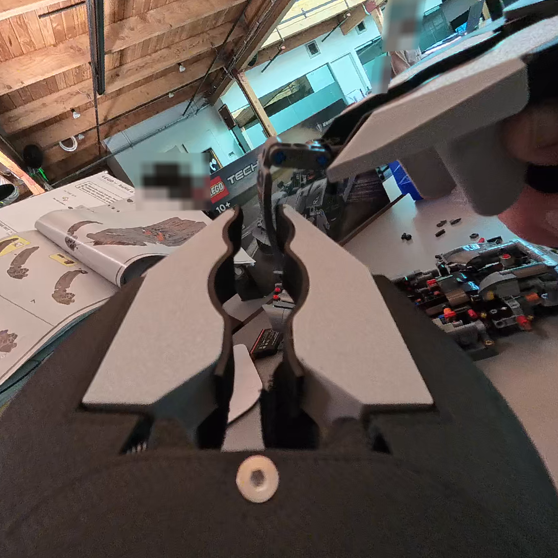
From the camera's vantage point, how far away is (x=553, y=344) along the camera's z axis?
291 millimetres

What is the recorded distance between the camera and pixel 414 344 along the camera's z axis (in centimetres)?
7.8

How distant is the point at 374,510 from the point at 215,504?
2.2 cm

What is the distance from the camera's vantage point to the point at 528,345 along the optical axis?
0.302 metres

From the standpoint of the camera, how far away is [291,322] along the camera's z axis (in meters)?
0.082

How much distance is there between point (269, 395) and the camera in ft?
1.239

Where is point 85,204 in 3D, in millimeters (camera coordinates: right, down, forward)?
(-322, -125, 528)

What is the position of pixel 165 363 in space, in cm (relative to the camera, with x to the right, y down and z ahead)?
(-2.4, 1.7, 7.1)

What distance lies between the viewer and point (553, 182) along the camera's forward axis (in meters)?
0.128

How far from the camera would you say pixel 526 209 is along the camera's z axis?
15.8 centimetres

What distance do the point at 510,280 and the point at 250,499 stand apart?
1.051 feet

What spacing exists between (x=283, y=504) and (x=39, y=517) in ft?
0.108

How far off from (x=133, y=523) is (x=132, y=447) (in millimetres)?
15

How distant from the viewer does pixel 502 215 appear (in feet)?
0.558

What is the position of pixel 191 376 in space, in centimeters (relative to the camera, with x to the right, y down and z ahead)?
(-1.8, 1.9, 6.9)

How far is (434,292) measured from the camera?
36.4cm
